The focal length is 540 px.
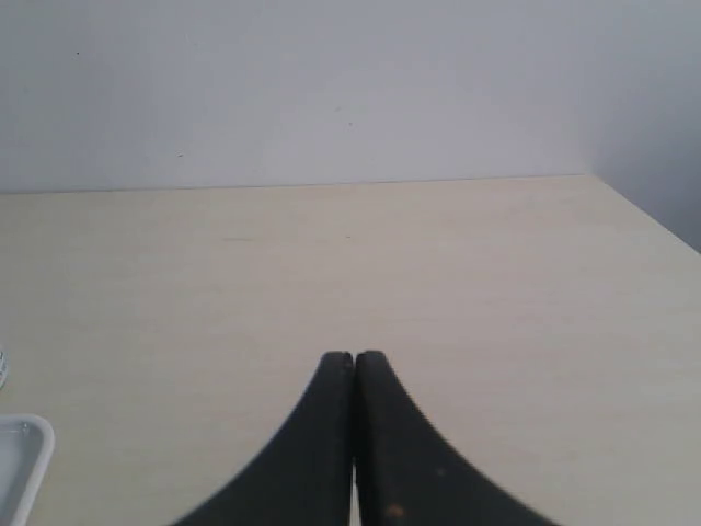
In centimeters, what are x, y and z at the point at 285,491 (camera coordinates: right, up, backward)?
(-0.8, -3.1, -6.7)

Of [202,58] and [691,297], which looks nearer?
[691,297]

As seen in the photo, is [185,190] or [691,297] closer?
[691,297]

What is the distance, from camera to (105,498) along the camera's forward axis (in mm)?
307

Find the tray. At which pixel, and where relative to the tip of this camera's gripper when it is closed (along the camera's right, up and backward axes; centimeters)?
(24, 466), offset (-19.2, -9.8, -19.9)

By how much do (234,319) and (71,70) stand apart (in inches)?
14.20

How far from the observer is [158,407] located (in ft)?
1.199

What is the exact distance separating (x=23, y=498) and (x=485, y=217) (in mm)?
485

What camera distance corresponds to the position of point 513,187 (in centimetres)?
68.0

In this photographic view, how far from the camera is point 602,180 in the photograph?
0.717 m

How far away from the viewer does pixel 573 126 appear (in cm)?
67.2

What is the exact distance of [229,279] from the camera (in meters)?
0.499

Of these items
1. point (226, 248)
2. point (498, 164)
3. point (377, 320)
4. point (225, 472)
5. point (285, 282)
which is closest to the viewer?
point (225, 472)

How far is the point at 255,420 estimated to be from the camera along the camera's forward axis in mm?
355

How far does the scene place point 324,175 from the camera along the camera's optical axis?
68.6 cm

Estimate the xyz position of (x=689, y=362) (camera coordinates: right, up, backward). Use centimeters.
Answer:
(25.2, -8.9, -40.4)

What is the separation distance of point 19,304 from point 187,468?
248mm

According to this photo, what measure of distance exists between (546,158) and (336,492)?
68.9 centimetres
